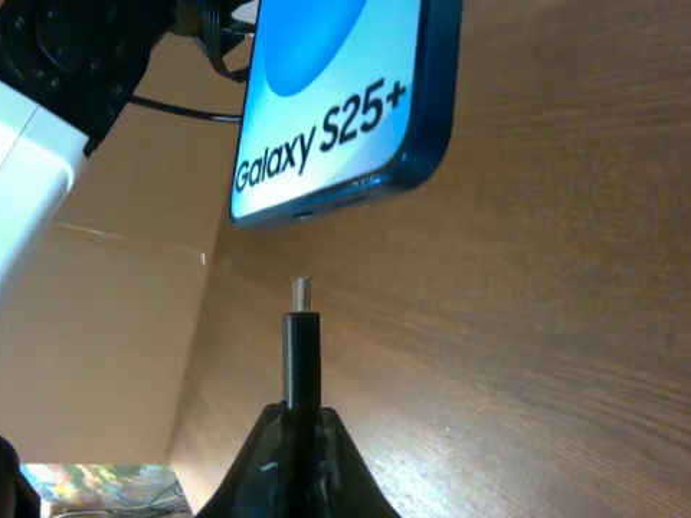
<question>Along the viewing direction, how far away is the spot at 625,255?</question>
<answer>approximately 273mm</answer>
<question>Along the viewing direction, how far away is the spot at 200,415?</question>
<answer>approximately 746mm</answer>
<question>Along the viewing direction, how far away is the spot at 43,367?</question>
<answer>approximately 716mm</answer>
